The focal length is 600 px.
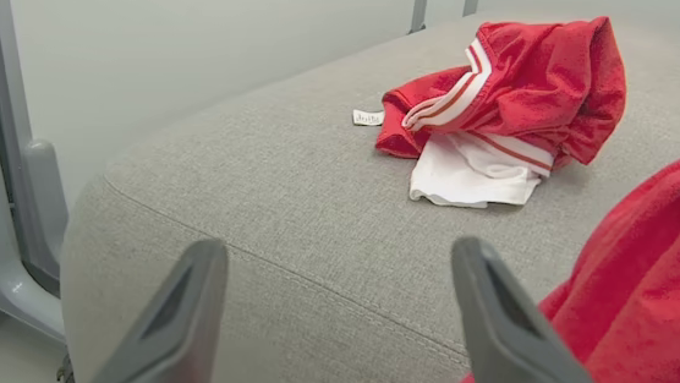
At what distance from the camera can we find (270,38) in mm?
1047

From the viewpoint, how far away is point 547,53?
0.406m

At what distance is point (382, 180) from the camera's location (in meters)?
0.426

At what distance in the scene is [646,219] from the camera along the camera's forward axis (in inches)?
6.76

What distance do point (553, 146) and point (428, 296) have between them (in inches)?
5.97

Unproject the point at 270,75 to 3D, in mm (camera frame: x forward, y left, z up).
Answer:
(1079, 120, 207)

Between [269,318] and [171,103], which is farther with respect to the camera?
[171,103]

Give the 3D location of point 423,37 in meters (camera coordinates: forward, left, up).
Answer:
(0.835, -0.119, 0.214)

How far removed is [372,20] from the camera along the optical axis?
1.329 metres

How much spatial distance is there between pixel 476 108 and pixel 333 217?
124 millimetres

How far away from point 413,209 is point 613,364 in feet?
0.778

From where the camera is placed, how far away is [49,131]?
735 millimetres

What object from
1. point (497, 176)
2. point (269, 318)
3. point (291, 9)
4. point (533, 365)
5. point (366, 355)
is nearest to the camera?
point (533, 365)

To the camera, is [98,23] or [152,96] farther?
[152,96]

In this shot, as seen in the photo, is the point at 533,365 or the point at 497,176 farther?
the point at 497,176

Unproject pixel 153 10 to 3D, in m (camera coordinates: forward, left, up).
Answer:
(0.811, 0.247, 0.242)

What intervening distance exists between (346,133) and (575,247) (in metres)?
0.204

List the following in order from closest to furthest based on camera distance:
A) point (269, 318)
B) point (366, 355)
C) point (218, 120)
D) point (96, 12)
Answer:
point (366, 355)
point (269, 318)
point (218, 120)
point (96, 12)

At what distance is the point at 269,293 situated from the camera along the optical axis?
37.2 centimetres

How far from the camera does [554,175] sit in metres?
0.436

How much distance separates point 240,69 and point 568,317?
0.885m

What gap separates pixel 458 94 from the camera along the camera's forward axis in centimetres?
41.3

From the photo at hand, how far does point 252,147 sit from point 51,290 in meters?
0.435
